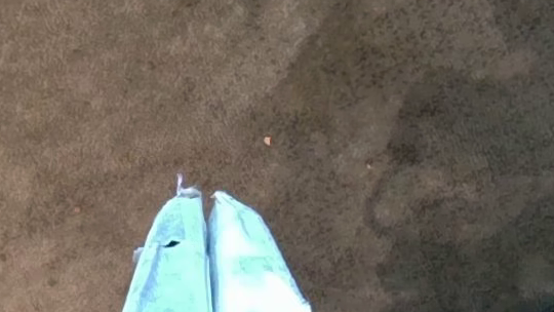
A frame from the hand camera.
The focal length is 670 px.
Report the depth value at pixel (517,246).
Maybe 22.5 inches.
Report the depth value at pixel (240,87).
Maybe 20.4 inches.
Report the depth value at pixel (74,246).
Maybe 20.1 inches.
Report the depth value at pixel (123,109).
Maybe 19.9 inches.
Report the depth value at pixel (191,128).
Maybe 20.3 inches.
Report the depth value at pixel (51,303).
Maybe 20.2 inches.
